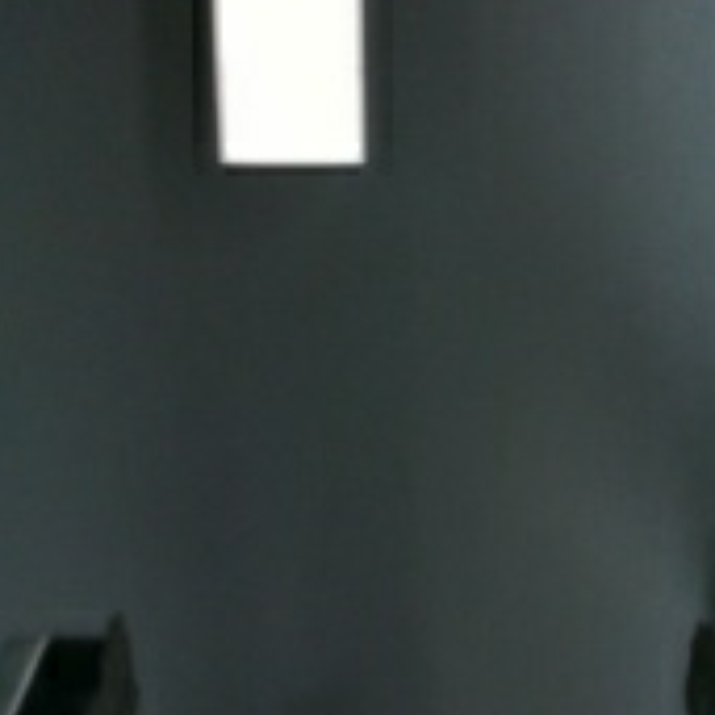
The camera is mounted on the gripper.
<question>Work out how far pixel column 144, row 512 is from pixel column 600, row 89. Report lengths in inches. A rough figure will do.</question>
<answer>About 6 in.</answer>
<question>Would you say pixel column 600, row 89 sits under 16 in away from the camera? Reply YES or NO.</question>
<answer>YES.</answer>
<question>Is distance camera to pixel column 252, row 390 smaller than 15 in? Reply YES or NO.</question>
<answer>YES.</answer>
